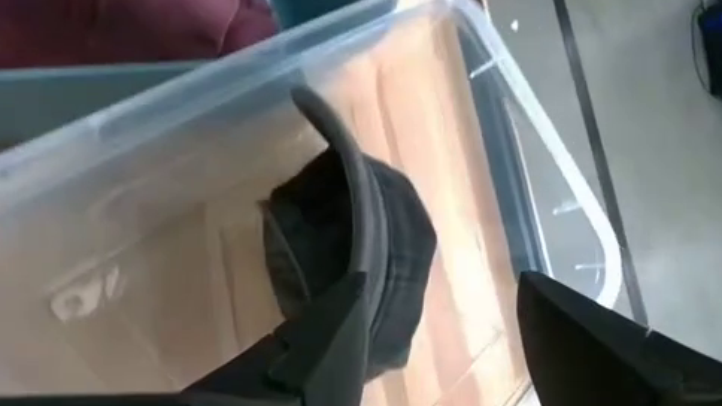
Prompt: Guess how far the point at 531,179 is from the lens. [m]
Response: The z-distance from the camera to the point at 531,179 is 0.417 m.

Prompt: Guess how far the point at 422,120 is from the lens. [m]
Response: The z-distance from the camera to the point at 422,120 is 0.384 m.

Prompt: Guess how far the point at 666,96 is from the lens. [m]
Response: The z-distance from the camera to the point at 666,96 is 2.208 m.

Prompt: Guess how far the point at 44,350 is from the lens. [m]
Response: The z-distance from the camera to the point at 44,350 is 0.258 m.

Prompt: Guess how far the point at 575,52 is from the lens. [m]
Response: The z-distance from the camera to the point at 575,52 is 1.995 m.

Prompt: Guess how far the point at 434,114 is from the lens. [m]
Response: The z-distance from the camera to the point at 434,114 is 0.390 m.

Prompt: How far into the scene is the point at 634,200, counting from the camera? [m]
Response: The point at 634,200 has a depth from the camera of 1.950 m.

